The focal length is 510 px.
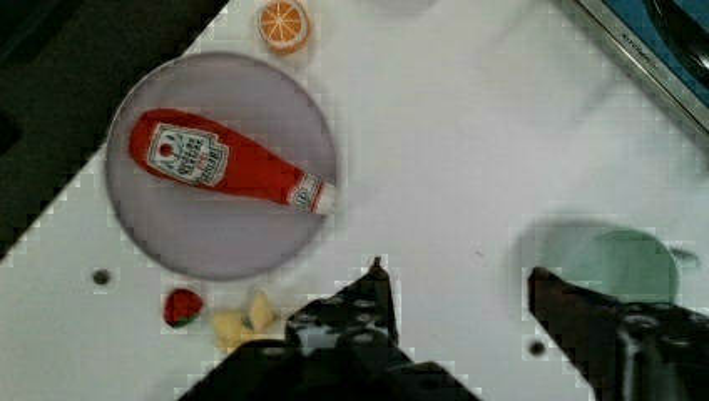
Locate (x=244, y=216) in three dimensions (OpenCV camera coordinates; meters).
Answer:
(-0.127, 0.024, 0.559)

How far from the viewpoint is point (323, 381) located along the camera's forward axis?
103mm

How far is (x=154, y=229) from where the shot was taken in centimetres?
54.9

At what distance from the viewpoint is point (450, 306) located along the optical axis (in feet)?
1.830

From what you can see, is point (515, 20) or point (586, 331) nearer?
point (586, 331)

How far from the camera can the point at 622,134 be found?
1.841 ft

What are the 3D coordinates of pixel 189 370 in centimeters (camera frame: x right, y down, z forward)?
(-18.6, 19.1, 56.0)

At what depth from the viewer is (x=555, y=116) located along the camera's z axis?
56.0 cm

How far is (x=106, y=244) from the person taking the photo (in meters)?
0.558

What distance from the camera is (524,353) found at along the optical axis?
556mm

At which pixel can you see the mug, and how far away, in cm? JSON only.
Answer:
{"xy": [622, 264], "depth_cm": 55.5}

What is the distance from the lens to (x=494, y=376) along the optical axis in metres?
0.555

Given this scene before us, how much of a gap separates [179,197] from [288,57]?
0.191m

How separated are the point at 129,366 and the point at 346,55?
1.346ft

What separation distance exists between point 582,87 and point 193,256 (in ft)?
1.504

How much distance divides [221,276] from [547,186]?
1.192 ft

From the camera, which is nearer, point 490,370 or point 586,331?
point 586,331

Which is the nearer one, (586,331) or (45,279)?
(586,331)
